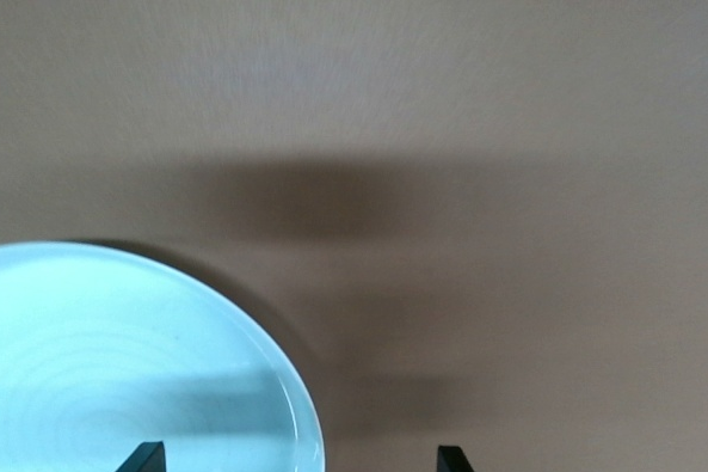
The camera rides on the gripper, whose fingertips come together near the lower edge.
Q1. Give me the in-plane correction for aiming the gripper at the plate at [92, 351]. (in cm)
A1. Left: 8.7 centimeters, then up: 3.2 centimeters.

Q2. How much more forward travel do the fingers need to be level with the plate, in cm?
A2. 2.5 centimeters.

